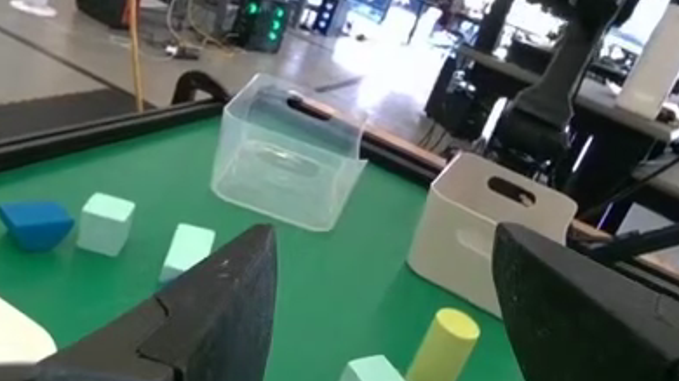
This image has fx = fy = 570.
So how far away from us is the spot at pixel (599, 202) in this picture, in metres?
About 1.089 metres.

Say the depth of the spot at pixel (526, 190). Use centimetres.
I'd estimate 64.4 centimetres.

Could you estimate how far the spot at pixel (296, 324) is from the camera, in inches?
About 16.1 inches.

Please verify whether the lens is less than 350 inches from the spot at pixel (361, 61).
Yep.

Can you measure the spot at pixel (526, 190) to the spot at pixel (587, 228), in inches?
Somewhere around 8.3 inches.

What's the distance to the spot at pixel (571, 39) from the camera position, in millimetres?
About 537 millimetres.

